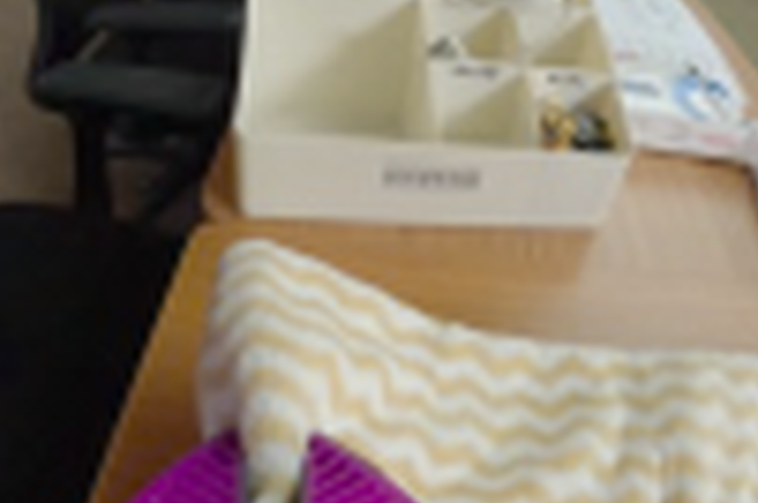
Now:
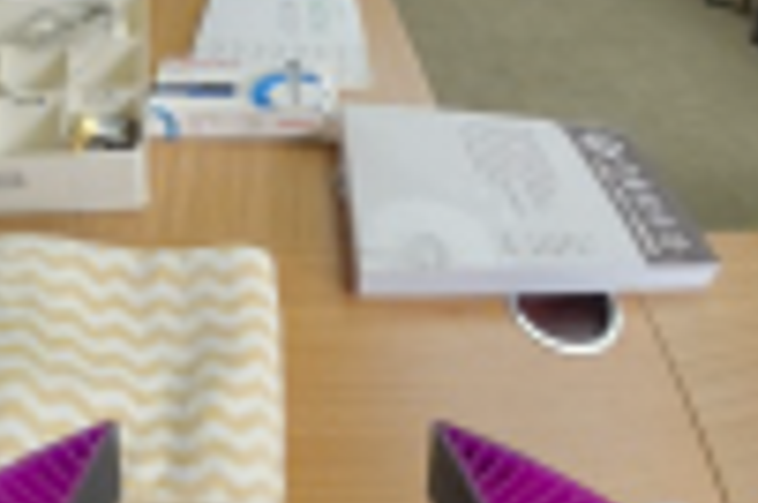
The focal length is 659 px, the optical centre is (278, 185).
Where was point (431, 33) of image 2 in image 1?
hidden
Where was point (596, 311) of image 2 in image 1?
out of view
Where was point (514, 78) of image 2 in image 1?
hidden
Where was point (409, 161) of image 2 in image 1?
out of view
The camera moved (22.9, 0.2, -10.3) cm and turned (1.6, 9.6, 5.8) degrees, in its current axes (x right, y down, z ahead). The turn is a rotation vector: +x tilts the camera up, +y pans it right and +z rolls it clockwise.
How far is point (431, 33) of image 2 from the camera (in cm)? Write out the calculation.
Match in image 1: hidden, so can't triangulate
Estimated depth ≈ 260.0 cm
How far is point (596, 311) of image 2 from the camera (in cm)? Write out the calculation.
Match in image 1: out of view, so can't triangulate
Estimated depth ≈ 41.1 cm
